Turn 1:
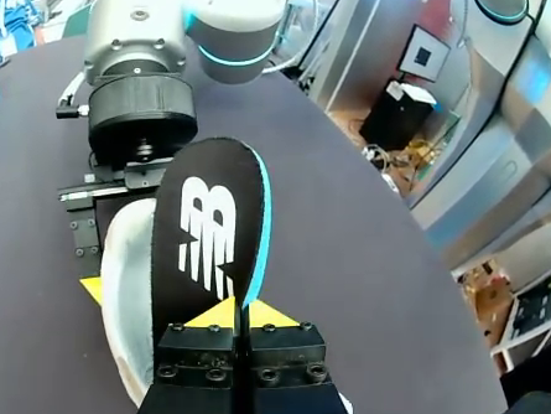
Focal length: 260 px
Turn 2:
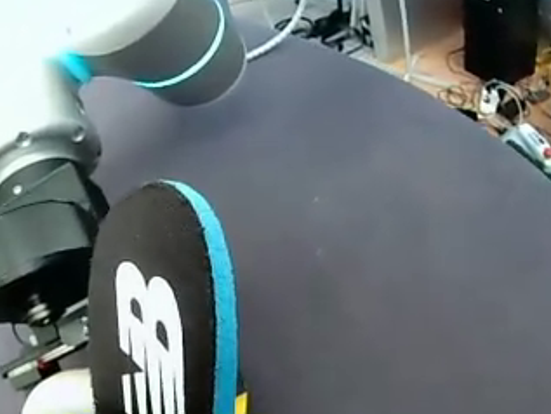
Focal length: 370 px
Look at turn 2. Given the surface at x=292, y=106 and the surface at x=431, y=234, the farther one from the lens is the surface at x=292, y=106.
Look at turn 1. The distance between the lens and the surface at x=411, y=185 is 184 centimetres.
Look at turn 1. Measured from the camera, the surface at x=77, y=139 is 28 centimetres away.
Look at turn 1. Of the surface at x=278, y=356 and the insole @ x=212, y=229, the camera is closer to the surface at x=278, y=356.
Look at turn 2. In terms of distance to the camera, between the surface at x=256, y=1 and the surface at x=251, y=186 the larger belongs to the surface at x=256, y=1.
